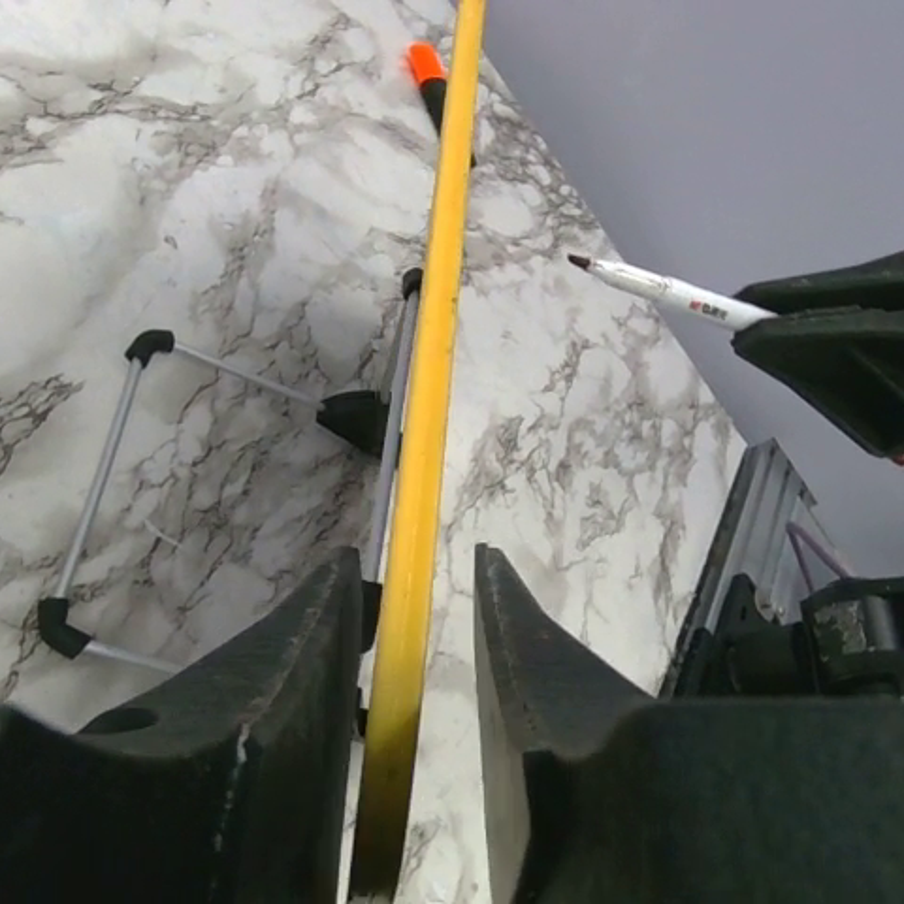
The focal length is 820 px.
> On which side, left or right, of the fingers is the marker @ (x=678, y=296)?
right
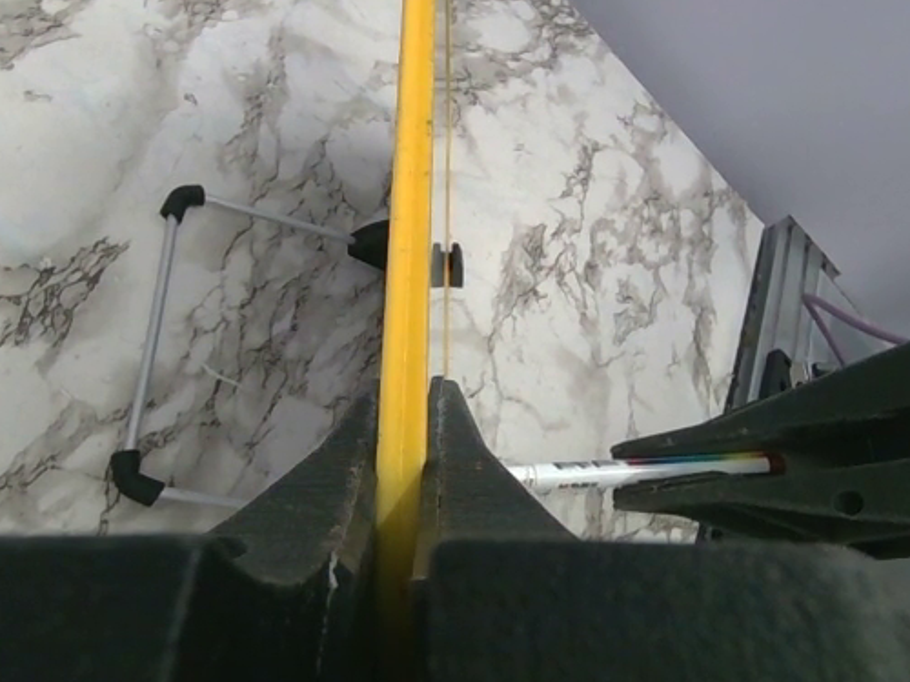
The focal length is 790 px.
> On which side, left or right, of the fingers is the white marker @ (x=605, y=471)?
right
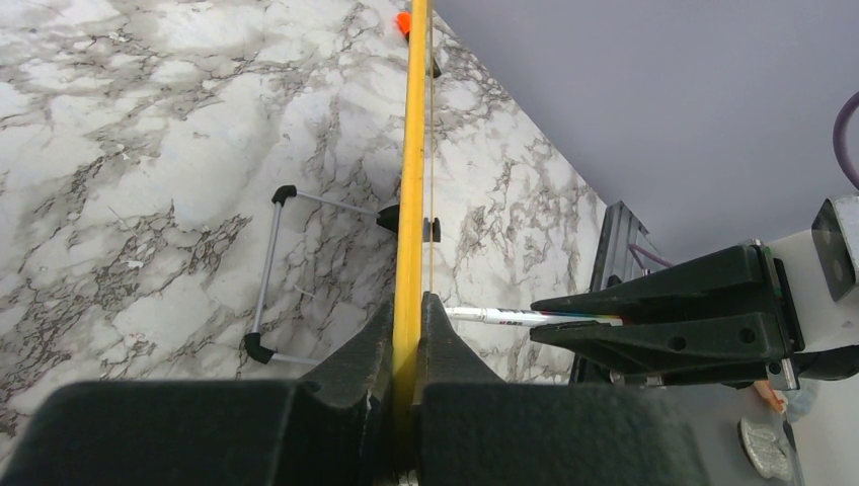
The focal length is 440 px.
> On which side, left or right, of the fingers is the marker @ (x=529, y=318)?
right
